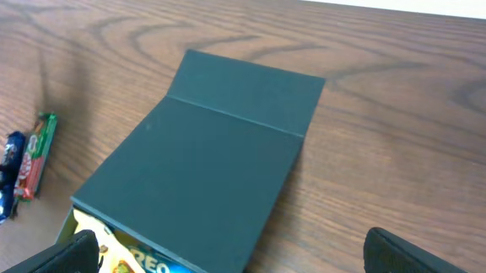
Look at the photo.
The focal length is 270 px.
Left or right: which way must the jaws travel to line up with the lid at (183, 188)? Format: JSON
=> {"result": "left"}
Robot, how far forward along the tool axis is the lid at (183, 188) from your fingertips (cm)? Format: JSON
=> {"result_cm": 17.7}
